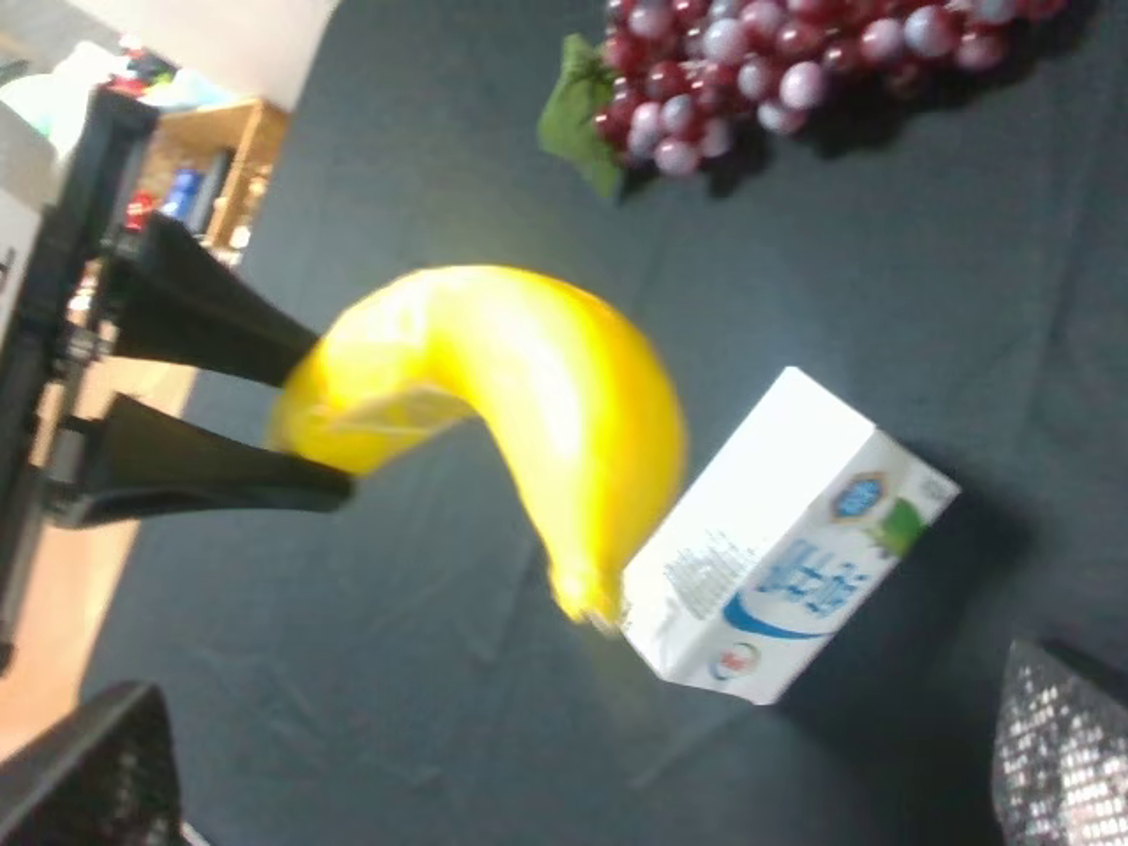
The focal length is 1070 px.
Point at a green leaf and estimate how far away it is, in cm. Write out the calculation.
Position in the image: (582, 92)
Edges: (566, 38), (582, 175)
Size in pixels = √((582 − 566)² + (175 − 38)²) = 138 px
Actual size ≈ 6.6 cm
Depth = focal length × actual size ÷ size in pixels = 1070 × 6.6 ÷ 138 = 51.2 cm
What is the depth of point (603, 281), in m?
0.537
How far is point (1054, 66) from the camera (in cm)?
41.5
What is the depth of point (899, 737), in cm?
36.1
